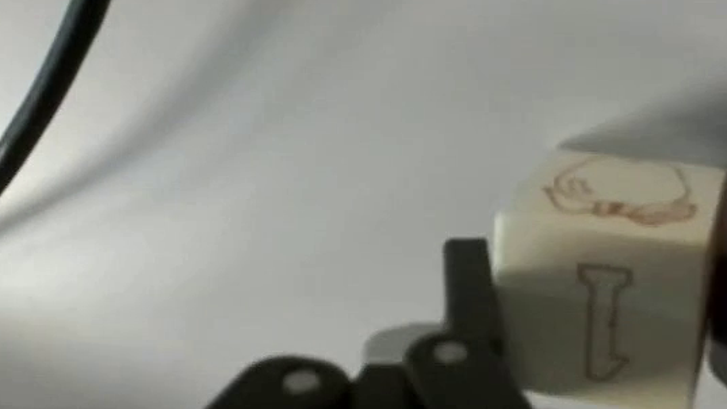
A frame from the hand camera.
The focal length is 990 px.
Question: Determine whether the frontmost cube is wider than 3 inches. True or false?
Answer: false

